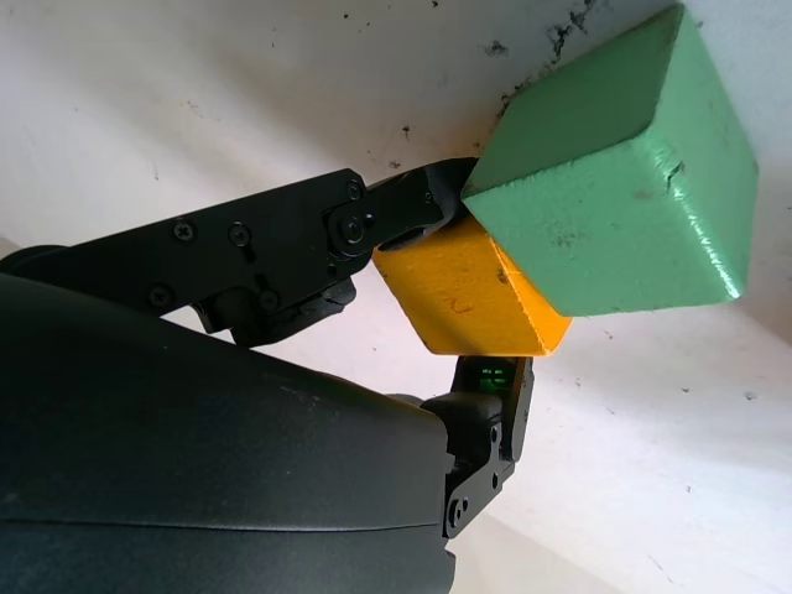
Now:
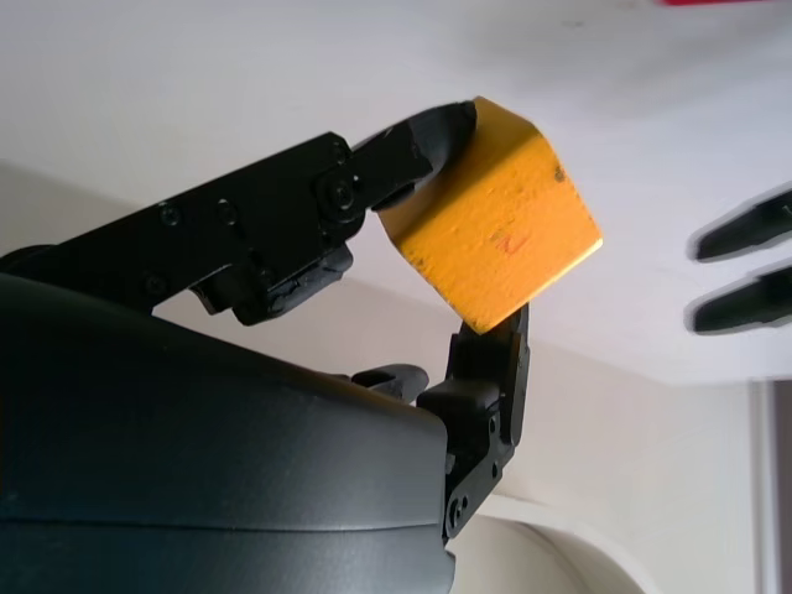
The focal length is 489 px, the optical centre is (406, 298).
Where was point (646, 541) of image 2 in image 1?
out of view
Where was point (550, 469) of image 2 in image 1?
out of view
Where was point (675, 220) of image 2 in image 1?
[774, 552]
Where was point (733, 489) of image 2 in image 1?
out of view
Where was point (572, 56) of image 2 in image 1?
[677, 409]
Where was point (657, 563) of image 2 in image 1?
out of view
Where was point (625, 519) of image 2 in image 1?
out of view
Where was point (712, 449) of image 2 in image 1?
out of view
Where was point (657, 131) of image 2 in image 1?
[766, 487]
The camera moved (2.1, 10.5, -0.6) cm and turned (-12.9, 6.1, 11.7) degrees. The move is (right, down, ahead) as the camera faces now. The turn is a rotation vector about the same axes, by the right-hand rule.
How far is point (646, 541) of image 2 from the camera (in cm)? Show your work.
Match in image 1: out of view, so can't triangulate
Estimated depth ~ 80.9 cm
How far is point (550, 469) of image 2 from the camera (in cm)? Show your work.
Match in image 1: out of view, so can't triangulate
Estimated depth ~ 77.6 cm
